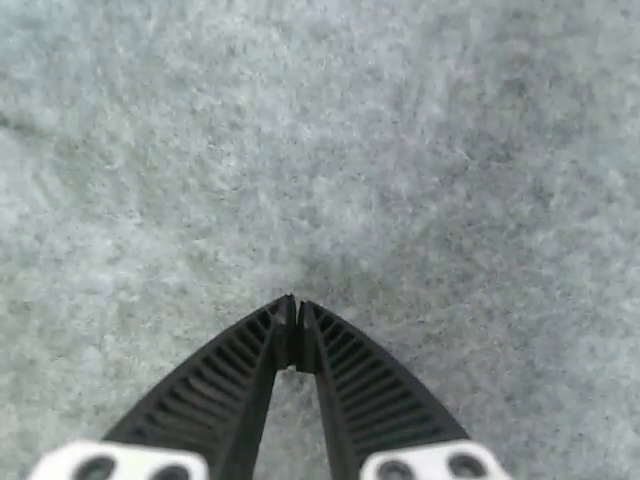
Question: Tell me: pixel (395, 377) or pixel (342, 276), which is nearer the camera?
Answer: pixel (395, 377)

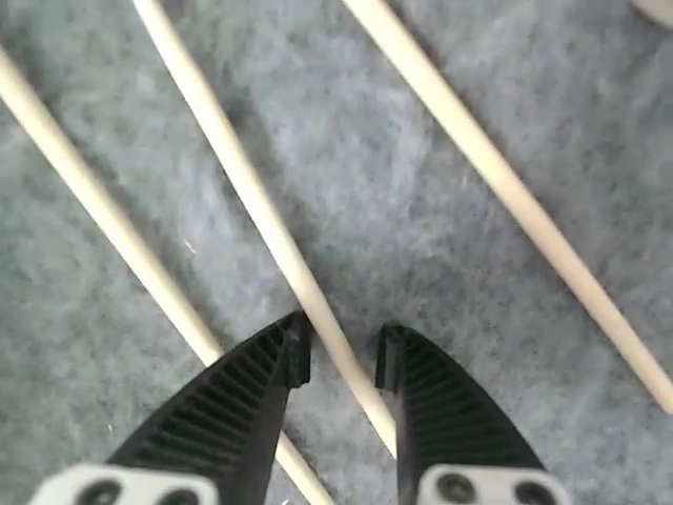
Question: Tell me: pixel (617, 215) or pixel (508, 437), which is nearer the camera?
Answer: pixel (508, 437)

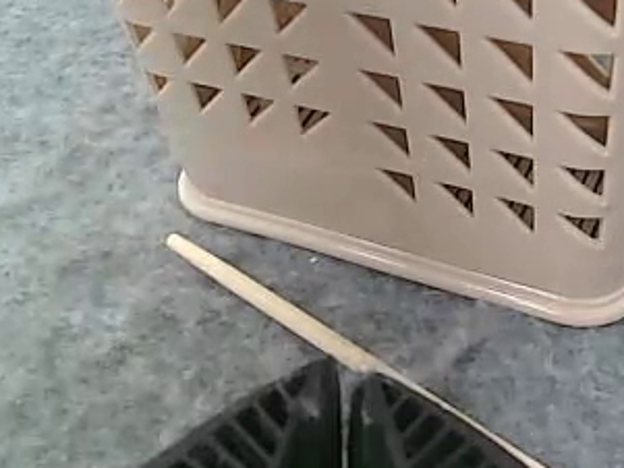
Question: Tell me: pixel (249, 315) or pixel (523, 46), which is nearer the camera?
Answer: pixel (523, 46)

